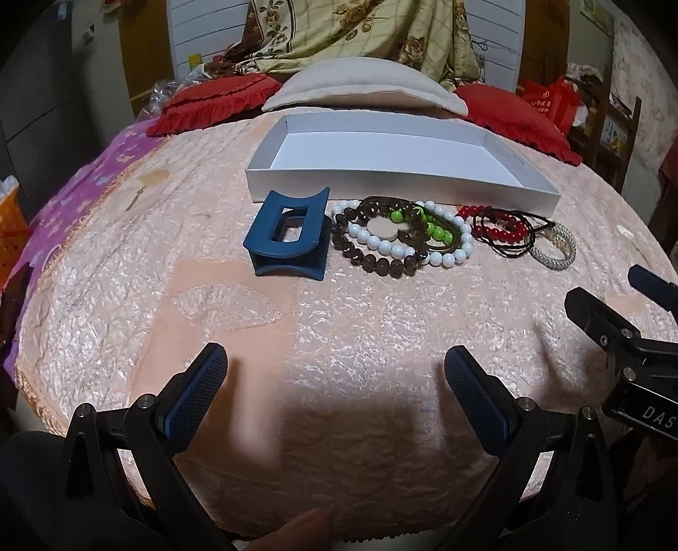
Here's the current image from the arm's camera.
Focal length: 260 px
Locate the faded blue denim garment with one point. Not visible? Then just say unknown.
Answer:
unknown
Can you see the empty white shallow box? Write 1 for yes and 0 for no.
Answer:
1
